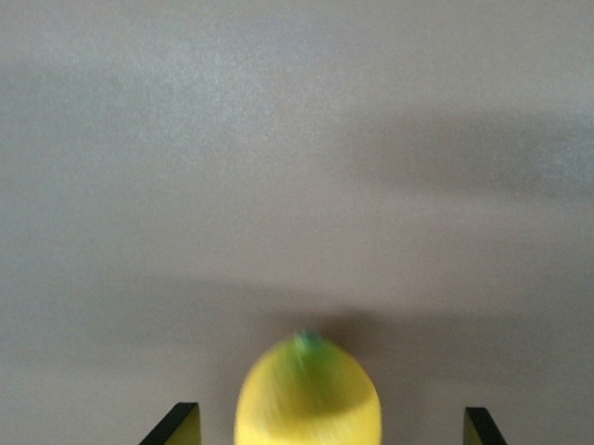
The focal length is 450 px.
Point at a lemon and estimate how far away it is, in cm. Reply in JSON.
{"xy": [307, 421], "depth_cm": 15.9}
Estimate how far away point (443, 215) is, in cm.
20.0
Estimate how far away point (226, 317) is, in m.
0.22
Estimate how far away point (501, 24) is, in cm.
17.8
